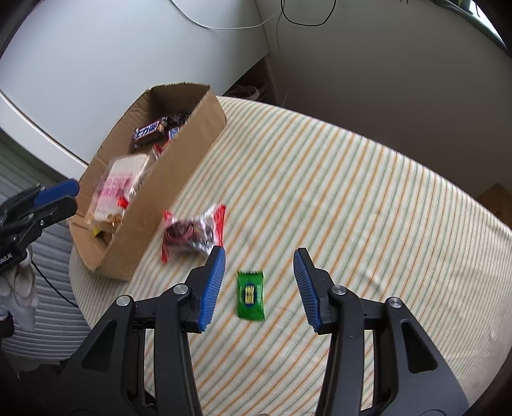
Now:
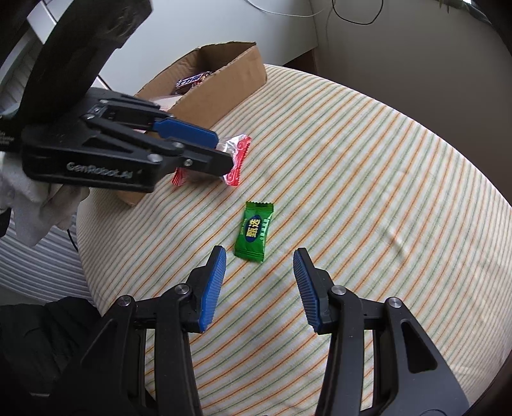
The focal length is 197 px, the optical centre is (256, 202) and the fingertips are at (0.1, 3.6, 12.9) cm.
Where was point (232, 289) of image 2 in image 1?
[245, 344]
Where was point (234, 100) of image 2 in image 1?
[198, 155]
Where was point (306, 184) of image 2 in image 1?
[287, 246]
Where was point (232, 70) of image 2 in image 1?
[190, 128]
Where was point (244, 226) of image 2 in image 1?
[240, 293]
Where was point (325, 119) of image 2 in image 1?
[295, 168]
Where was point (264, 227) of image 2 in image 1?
[259, 293]
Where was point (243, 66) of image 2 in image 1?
[201, 118]
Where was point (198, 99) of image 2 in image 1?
[163, 170]
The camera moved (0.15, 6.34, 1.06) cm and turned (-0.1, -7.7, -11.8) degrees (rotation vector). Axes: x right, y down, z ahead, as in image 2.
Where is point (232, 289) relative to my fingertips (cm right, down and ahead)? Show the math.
Match in image 1: (245, 344)
Lens distortion: too large to triangulate
Estimated depth ≈ 14.4 cm
Right of the camera ≈ -2.0 cm
Down from the camera ≈ 6.9 cm
Offset = (right, down, depth) - fingertips = (-2.0, 6.9, 14.4) - (0.1, 3.6, 12.9) = (-2.1, 3.3, 1.5) cm
Would the fingertips close on that exact spot? no
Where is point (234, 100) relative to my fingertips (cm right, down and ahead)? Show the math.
Match in image 1: (198, 155)
Lens distortion: too large to triangulate
Estimated depth ≈ 23.2 cm
Right of the camera ≈ -3.0 cm
Down from the camera ≈ -13.4 cm
Offset = (right, down, depth) - fingertips = (-3.0, -13.4, 23.2) - (0.1, 3.6, 12.9) = (-3.1, -17.0, 10.3) cm
Would the fingertips close on that exact spot? no
